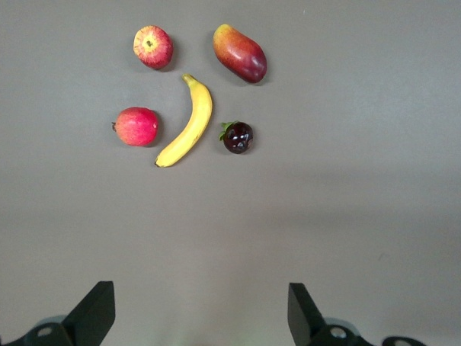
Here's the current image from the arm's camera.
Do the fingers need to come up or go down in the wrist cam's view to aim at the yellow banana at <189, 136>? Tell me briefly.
Nudge it up.
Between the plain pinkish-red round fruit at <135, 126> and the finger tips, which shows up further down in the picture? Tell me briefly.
In the picture, the finger tips appear further down.
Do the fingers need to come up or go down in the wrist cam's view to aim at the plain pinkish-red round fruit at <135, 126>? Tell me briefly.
Nudge it up.
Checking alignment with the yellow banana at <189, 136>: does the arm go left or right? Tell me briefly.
left
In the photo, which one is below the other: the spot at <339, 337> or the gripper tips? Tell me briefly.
The spot at <339, 337> appears below the gripper tips in the photo.
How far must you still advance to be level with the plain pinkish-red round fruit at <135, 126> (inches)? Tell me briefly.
Around 15.5 in forward.
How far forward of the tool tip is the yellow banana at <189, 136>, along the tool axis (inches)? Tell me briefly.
The yellow banana at <189, 136>: 16.6 in.
